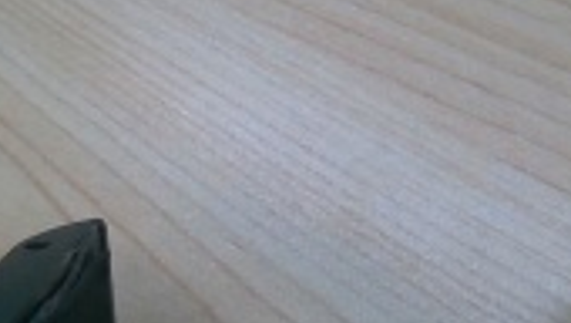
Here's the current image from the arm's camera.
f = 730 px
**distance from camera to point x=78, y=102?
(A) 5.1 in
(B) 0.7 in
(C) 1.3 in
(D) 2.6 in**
(A) 5.1 in

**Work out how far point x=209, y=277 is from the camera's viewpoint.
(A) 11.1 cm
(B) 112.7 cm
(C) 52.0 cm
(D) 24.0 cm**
(A) 11.1 cm

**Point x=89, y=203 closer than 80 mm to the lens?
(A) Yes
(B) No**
(B) No

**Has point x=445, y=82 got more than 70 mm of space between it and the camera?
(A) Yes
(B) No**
(A) Yes

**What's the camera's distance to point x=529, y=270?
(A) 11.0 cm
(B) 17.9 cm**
(A) 11.0 cm

